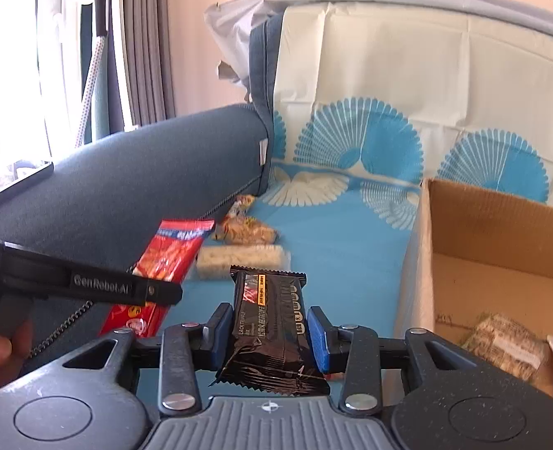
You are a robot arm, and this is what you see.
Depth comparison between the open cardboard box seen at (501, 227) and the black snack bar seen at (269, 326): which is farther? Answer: open cardboard box
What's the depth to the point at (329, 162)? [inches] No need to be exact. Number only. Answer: 24
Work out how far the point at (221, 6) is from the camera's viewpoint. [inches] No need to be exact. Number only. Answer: 27
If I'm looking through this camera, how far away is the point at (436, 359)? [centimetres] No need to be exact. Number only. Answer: 7
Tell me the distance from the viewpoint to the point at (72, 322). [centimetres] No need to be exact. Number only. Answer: 24
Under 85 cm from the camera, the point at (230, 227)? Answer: Yes
